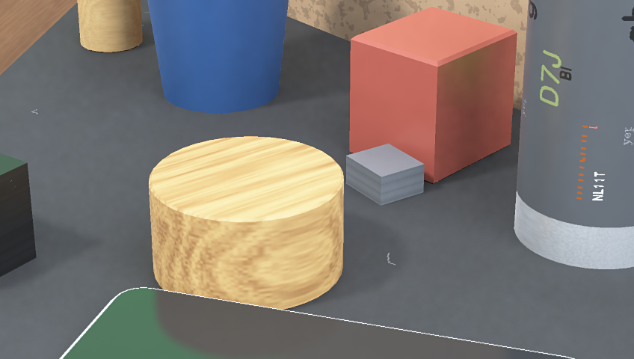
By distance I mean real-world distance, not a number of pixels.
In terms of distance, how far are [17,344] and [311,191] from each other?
0.099 metres

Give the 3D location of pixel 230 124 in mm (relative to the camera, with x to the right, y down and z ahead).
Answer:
(-34, -22, 582)

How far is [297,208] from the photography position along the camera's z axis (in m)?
0.443

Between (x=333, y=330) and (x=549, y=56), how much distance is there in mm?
109

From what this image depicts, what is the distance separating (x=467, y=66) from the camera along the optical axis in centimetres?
52.5

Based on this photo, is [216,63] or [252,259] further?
[216,63]

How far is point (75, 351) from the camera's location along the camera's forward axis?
16.43 inches

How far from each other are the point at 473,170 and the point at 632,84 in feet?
0.344

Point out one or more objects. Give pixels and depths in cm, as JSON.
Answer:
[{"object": "block", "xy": [434, 89], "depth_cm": 51.6}]

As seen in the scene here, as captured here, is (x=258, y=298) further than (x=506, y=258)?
No

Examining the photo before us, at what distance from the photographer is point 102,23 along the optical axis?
25.41 inches

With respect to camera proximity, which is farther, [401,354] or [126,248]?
[126,248]

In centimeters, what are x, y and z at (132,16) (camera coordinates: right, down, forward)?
(-8.1, -7.2, 65.0)

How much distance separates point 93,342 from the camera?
0.422 metres

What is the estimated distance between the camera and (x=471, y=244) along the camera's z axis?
49.1 centimetres

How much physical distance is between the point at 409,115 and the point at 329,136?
0.170 feet

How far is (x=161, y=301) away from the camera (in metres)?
0.442

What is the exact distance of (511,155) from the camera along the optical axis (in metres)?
0.555
